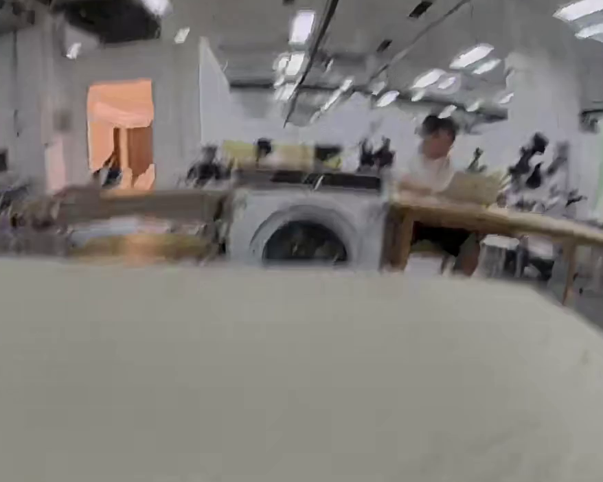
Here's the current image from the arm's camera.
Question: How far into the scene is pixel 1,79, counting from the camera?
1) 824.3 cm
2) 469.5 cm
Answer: 2

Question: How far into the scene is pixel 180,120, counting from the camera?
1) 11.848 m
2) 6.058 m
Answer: 2

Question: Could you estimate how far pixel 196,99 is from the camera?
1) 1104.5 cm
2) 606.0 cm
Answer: 2

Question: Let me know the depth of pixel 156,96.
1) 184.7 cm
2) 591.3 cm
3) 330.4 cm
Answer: 2

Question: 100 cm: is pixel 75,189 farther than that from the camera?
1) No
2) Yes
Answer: 2

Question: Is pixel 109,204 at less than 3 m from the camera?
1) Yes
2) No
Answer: 1

